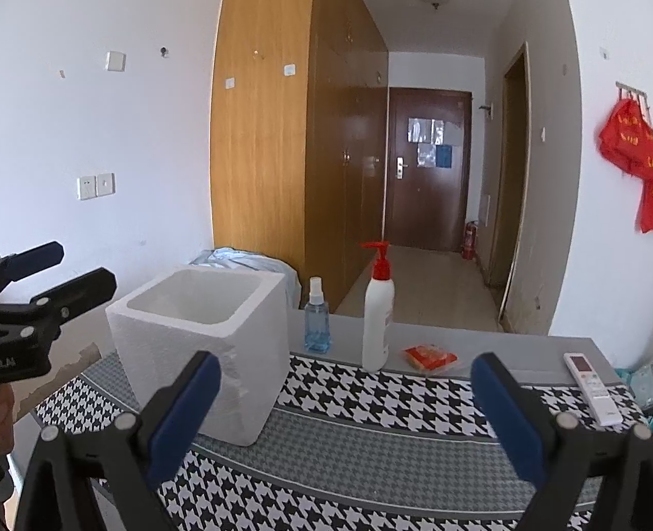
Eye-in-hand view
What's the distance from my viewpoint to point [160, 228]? 135 cm
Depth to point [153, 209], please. 129 cm
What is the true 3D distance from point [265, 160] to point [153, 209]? 61 cm
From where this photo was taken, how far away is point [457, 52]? 292 cm
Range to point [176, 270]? 42 cm
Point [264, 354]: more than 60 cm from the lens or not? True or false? false
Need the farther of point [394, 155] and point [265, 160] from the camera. point [394, 155]
